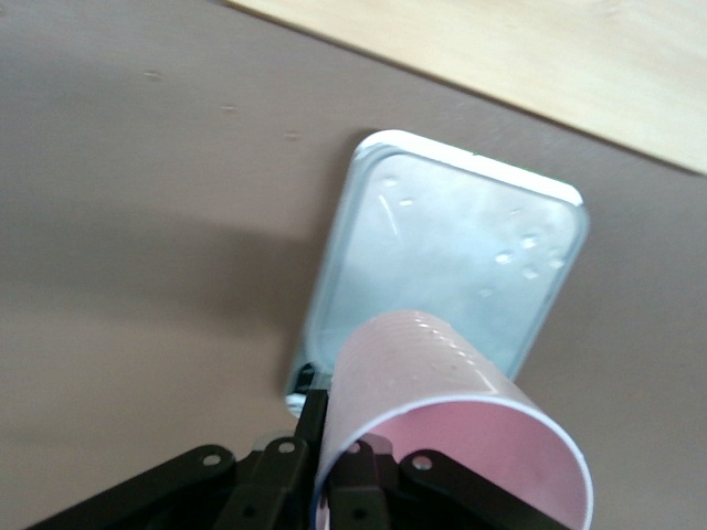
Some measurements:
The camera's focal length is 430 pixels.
(1) How far away from the viewer does the spot at pixel 379,17 sit in centimeters? Number only.
Solution: 22.8
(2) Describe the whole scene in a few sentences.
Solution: A black gripper reaches in from the bottom edge, with a pink cup at its jaws. Behind the cup is a pale, bluish rectangular object with rounded corners, resting on a plain grey-brown surface. A light, wood-coloured surface fills the upper right corner.
(3) how far away is the scale at 443,265 from the camera in this shot
In centimeters, please. Number only.
Solution: 24.7
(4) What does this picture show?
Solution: It shows a black gripper with a pink cup at its jaws, in front of a pale rounded rectangular object on a grey-brown surface.
(5) Give an estimate of the distance between the scale at 443,265 and the spot at pixel 78,63. In centimeters, please. Number only.
Solution: 22.9
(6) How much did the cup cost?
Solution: The photo can't tell me the cup's price.
